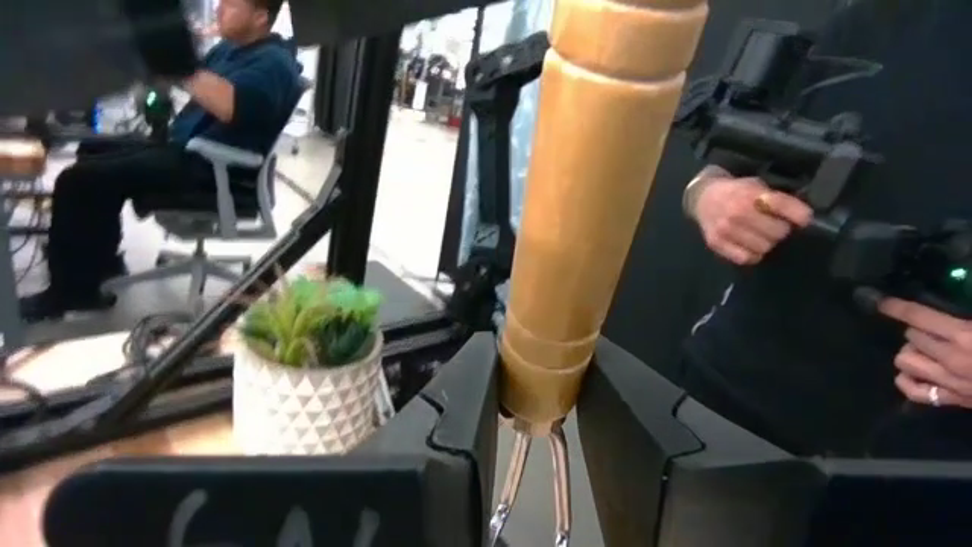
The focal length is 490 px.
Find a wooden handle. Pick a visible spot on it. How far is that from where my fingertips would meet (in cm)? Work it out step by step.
Where the fingertips would meet: pixel (534, 364), depth ≈ 11.0 cm
Wooden handle: pixel (623, 50), depth ≈ 5.6 cm
Forward = object depth - fingertip depth = 5.6 - 11.0 = -5.4 cm
Right of the fingertips ≈ 0.5 cm
Down from the fingertips ≈ -4.5 cm
Straight-line distance = √(forward² + right² + down²) = √((-5.4)² + 0.5² + (-4.5)²) = 7.0 cm
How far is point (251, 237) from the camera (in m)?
2.298
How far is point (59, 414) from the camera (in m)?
0.442
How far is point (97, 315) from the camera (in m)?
2.060
